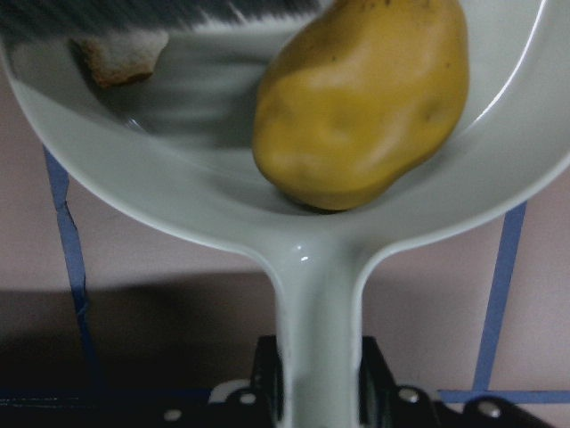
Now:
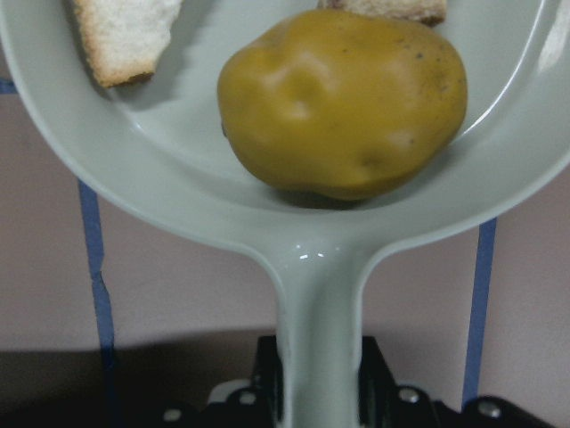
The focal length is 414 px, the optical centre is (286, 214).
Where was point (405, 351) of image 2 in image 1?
[415, 302]
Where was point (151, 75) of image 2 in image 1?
moved
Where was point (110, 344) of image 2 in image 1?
[82, 285]
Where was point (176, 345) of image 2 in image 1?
[156, 287]
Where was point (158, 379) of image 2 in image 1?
[136, 324]
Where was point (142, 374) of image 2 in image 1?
[119, 319]
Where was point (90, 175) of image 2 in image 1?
moved
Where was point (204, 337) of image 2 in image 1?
[187, 279]
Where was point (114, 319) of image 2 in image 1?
[84, 257]
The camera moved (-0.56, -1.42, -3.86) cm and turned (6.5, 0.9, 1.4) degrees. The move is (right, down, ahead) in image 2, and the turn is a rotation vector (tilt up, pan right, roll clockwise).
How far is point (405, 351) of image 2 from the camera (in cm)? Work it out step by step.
Match in image 1: (415, 302)
Lens distortion: small
Corrected for the turn = (415, 302) rotated by (-6.5, -0.9, -1.4) degrees = (414, 349)
Shift in x = 414 - 405 = 9 px, too small to triangulate
Depth by eye ≈ 27.0 cm
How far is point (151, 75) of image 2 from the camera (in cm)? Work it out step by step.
Match in image 1: it moved, so can't triangulate
Depth by eye ≈ 17.1 cm
